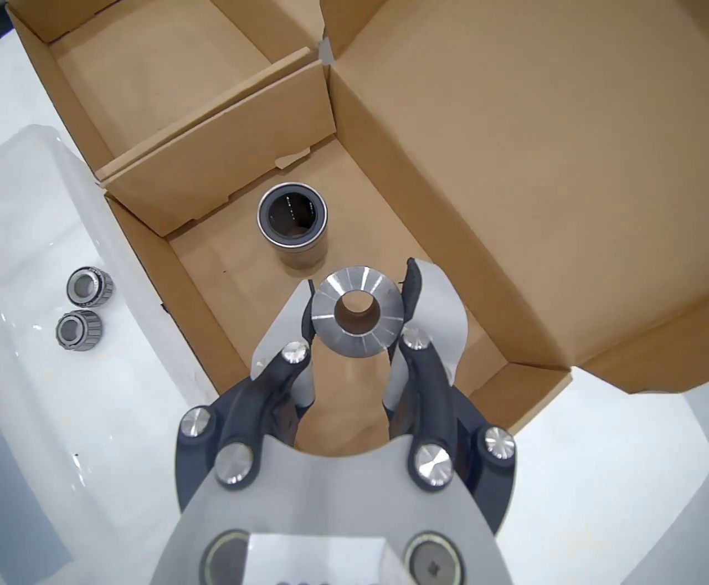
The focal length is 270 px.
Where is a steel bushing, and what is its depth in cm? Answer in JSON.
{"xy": [90, 287], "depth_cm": 23.8}
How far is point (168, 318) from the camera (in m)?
0.168
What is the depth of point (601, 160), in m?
0.150
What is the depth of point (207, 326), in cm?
21.6
